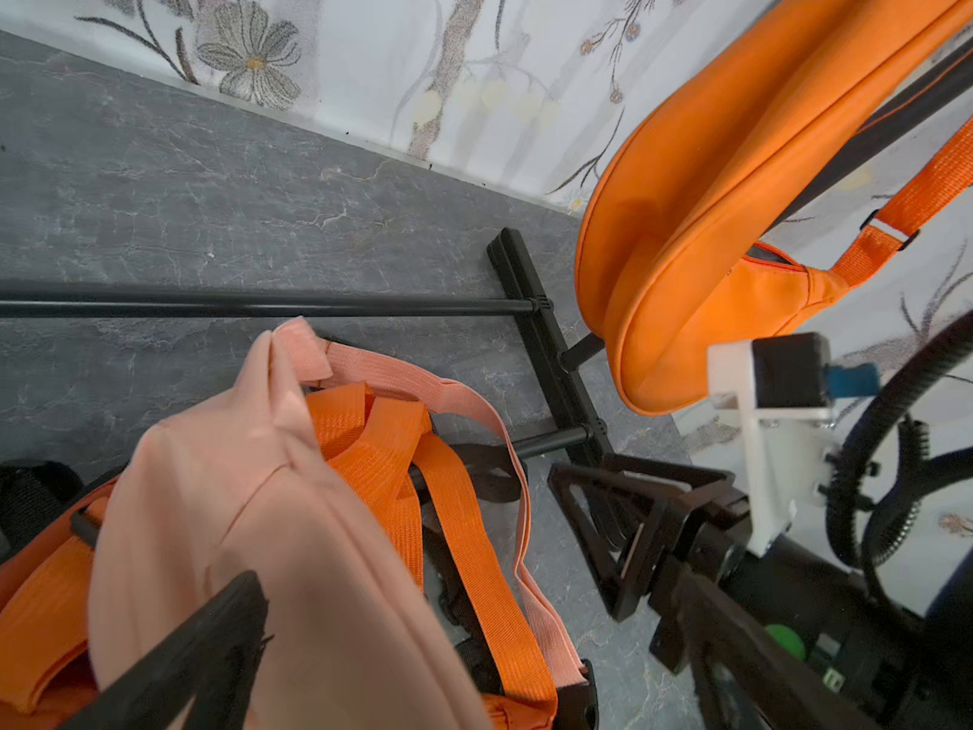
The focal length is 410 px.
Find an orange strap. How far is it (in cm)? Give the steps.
Position in the image: (38, 637)
Edges: (5, 606), (74, 658)
Size in pixels = √((74 − 5)² + (658 − 606)²) = 86 px
True size ≈ 3.1 cm
Depth = focal length × true size ÷ size in pixels = 410 × 3.1 ÷ 86 = 14.8 cm
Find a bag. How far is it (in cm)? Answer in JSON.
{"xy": [686, 226], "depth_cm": 19.1}
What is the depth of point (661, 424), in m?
0.573
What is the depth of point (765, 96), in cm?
17.7
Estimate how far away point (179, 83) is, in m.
0.404
